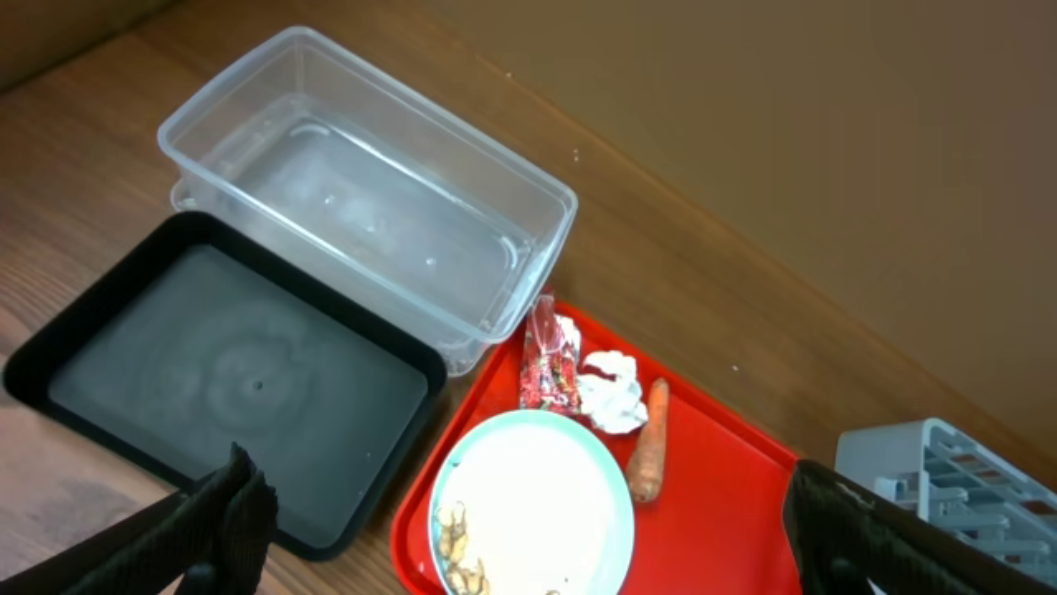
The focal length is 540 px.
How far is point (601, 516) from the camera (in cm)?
48.2
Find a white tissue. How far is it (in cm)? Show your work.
Location: (611, 397)
Edges: (604, 352), (618, 434)
Size in pixels = sqrt((618 - 604)^2 + (434 - 352)^2) = 83 px
Actual size ≈ 7.9 cm
Depth = focal length * actual size / size in pixels = 540 * 7.9 / 83 = 51.4 cm
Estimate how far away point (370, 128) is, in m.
0.56
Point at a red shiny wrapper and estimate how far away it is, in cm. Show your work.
Location: (549, 390)
Edges: (549, 296), (549, 409)
Size in pixels = 409 - 296 = 113 px
Actual size ≈ 11.3 cm
Depth = focal length * actual size / size in pixels = 540 * 11.3 / 113 = 54.0 cm
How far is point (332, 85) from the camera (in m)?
0.53
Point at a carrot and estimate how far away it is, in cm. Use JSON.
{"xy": [644, 471], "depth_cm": 48.9}
